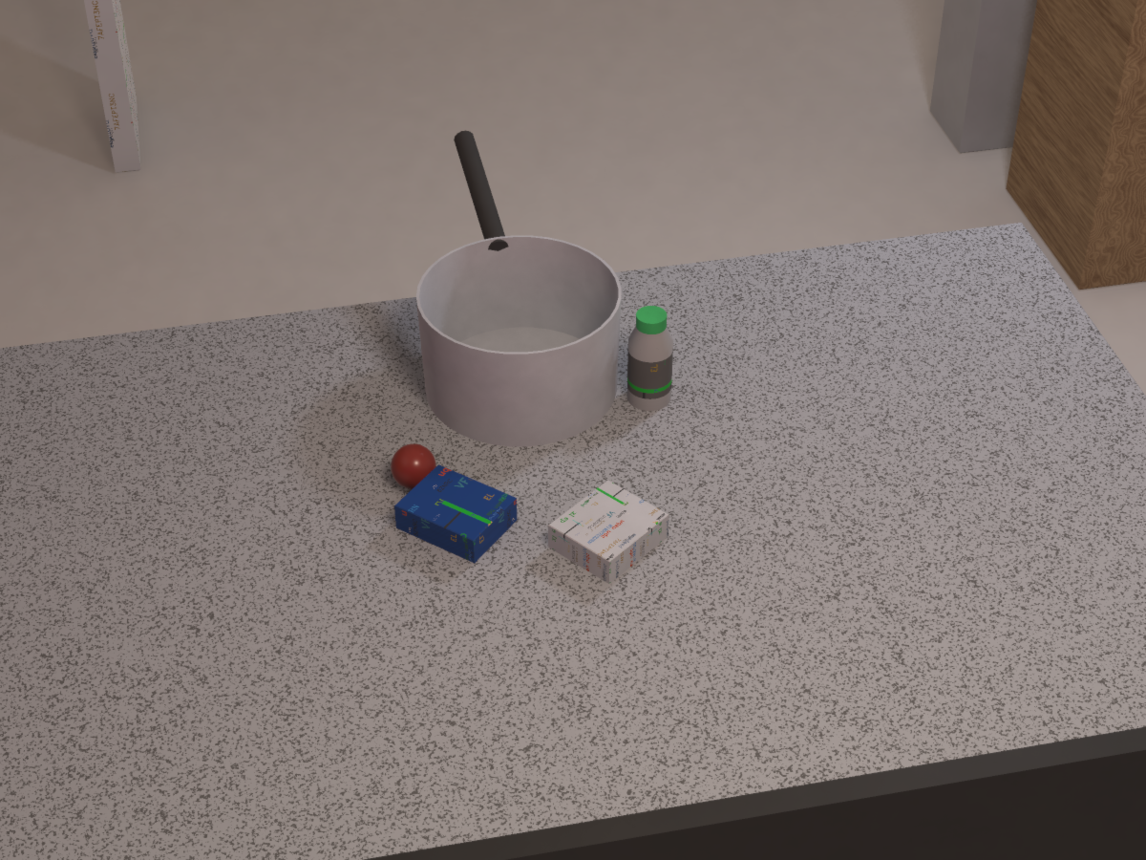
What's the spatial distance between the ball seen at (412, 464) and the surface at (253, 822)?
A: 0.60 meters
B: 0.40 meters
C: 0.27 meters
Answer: B
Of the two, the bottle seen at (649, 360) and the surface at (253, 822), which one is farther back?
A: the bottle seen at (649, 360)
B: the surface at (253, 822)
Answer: A
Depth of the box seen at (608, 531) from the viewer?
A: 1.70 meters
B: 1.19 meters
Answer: A
